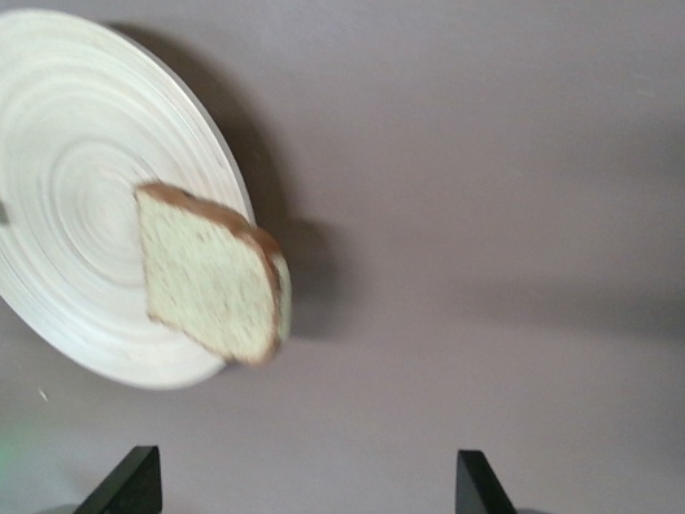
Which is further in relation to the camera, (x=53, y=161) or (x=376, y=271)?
(x=53, y=161)

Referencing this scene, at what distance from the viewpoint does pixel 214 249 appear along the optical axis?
33.5 centimetres

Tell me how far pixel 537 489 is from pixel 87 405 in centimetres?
46.1

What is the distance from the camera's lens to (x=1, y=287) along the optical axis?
1.502ft

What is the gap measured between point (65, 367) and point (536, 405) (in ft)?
1.544

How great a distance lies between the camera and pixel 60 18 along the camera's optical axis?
342mm

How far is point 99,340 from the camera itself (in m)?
0.455

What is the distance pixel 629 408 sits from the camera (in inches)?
13.27

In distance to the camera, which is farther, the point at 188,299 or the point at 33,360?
the point at 33,360

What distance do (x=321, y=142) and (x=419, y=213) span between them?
82 millimetres

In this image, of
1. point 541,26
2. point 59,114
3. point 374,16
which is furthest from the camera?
point 59,114

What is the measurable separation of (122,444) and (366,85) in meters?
0.466

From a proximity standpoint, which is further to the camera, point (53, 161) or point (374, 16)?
point (53, 161)

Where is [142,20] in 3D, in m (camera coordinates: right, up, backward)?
(-0.139, 0.164, -0.353)

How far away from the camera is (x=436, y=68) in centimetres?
29.9

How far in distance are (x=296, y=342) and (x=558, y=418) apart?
20.7 cm

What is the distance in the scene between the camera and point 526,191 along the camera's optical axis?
0.308 metres

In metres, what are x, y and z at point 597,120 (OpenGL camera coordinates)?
(0.142, 0.076, -0.281)

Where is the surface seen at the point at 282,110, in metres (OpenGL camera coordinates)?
(-0.041, 0.098, -0.342)

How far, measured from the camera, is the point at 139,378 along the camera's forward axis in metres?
0.448

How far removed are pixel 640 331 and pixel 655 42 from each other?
0.560ft

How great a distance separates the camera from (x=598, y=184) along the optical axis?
0.293m

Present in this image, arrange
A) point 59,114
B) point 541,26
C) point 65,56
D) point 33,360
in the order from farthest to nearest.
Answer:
point 33,360 > point 59,114 > point 65,56 > point 541,26
